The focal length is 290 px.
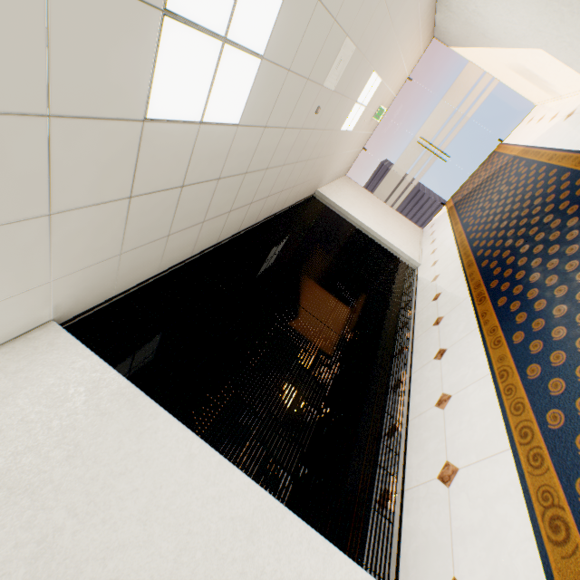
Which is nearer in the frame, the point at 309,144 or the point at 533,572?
the point at 533,572

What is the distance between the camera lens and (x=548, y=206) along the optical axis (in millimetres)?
3479

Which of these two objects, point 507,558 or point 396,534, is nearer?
point 507,558

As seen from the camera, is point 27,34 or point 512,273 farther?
point 512,273

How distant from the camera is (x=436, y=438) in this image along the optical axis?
8.50 feet

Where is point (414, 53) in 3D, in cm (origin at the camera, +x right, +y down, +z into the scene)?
(281, -533, 654)

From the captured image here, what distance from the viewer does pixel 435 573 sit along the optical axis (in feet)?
5.98

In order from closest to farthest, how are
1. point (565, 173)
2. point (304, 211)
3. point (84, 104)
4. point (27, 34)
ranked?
1. point (27, 34)
2. point (84, 104)
3. point (565, 173)
4. point (304, 211)

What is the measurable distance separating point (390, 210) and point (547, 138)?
13.7 ft

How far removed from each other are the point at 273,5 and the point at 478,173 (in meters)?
7.62

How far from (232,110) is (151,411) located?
227 cm

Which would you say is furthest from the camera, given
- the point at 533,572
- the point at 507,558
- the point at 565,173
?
the point at 565,173

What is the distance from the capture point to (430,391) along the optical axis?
313 cm

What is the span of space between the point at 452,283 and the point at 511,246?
994 mm

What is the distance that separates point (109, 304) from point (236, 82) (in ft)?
6.64

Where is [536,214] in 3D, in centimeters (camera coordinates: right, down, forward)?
(307, -94, 362)

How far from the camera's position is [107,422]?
1.77m

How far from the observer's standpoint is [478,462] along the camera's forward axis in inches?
81.1

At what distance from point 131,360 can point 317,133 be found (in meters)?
3.91

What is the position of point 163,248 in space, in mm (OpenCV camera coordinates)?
(-1167, -381, 2678)

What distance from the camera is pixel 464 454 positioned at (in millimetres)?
2215

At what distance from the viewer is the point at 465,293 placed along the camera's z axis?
3.91 m

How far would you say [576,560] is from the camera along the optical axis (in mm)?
1302
